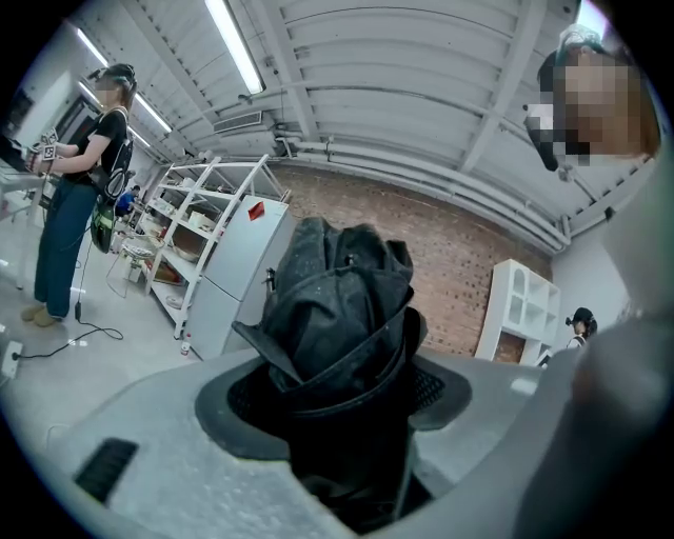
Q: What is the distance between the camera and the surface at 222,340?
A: About 1.01 meters.
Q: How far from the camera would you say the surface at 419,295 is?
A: About 1.47 meters.
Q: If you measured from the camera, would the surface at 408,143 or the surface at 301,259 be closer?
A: The surface at 301,259.
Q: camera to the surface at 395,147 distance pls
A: About 1.69 meters.
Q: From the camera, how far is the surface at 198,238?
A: About 1.84 meters.
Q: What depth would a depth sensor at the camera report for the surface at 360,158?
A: About 1.68 meters.
